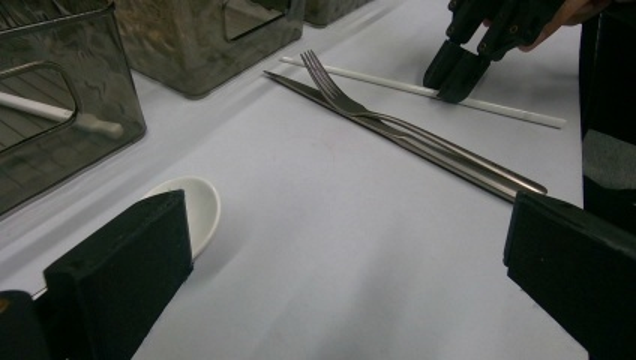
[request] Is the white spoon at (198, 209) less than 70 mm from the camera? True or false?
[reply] False.
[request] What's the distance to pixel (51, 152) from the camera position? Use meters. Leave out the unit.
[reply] 0.160
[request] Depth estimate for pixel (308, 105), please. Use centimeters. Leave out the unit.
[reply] 25.0
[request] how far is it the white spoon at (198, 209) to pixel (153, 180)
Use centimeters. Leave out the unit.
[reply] 4.4
